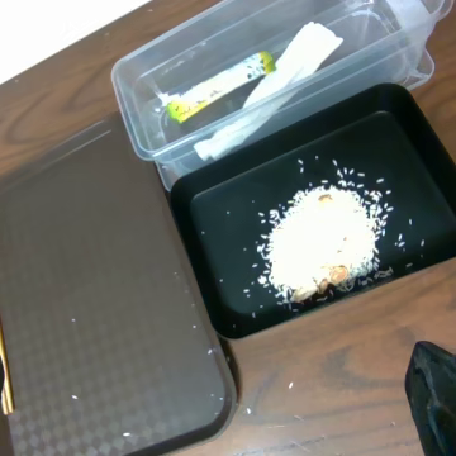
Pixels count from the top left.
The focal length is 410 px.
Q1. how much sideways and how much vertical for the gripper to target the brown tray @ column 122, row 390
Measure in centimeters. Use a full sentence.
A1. In the wrist camera view, aligning the jaws with the brown tray @ column 122, row 390 takes a move of 8.8 centimetres left and 28.9 centimetres down.

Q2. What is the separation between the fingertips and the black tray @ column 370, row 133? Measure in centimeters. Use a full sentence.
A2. Right now, the black tray @ column 370, row 133 is 41.9 centimetres from the gripper tips.

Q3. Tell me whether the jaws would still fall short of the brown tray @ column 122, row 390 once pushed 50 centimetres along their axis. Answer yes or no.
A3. No.

